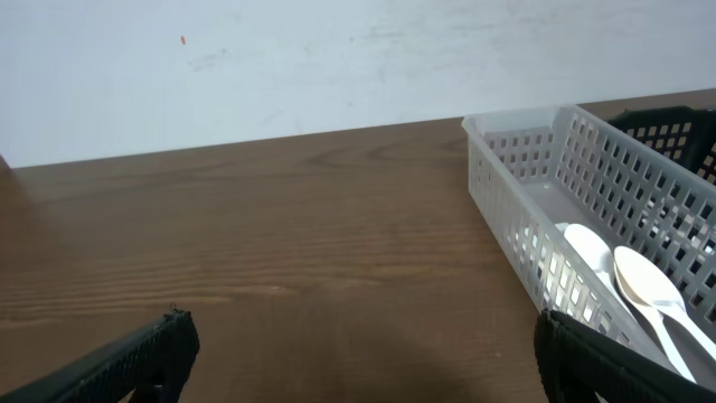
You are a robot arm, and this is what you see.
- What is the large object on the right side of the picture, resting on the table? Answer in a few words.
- A white plastic basket
- Can you tell me whether the pale wall at <280, 56> or the white basket at <526, 168> is closer to the camera?
- the white basket
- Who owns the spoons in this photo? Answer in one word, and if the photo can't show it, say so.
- Unknown
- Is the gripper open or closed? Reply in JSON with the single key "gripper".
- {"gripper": "open"}
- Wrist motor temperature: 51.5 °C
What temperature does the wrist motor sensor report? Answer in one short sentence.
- The wrist motor sensor reports 51.5 °C.
